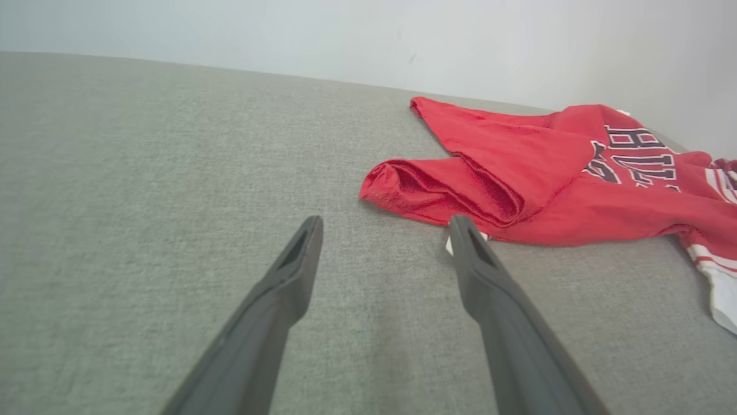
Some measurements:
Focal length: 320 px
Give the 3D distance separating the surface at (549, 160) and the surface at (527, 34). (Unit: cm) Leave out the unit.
43.8
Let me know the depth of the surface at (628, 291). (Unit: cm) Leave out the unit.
19.2
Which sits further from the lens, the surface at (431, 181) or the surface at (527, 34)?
surface at (527, 34)
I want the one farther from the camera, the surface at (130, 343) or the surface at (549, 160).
surface at (549, 160)
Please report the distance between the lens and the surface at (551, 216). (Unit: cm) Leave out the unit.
20.9
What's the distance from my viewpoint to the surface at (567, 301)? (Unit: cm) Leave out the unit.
17.7
